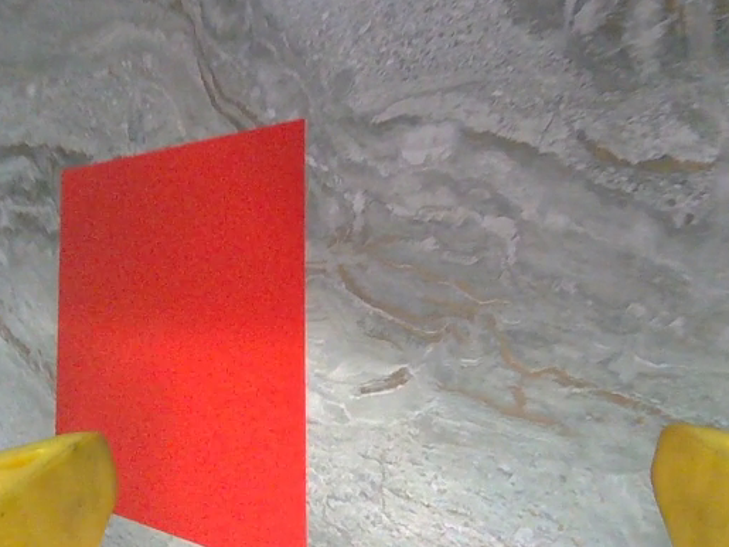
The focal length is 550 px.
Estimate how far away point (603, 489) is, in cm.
17.0
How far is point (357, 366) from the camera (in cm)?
22.1
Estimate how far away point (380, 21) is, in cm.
22.3
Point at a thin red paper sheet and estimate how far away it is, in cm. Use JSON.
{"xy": [183, 247], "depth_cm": 28.0}
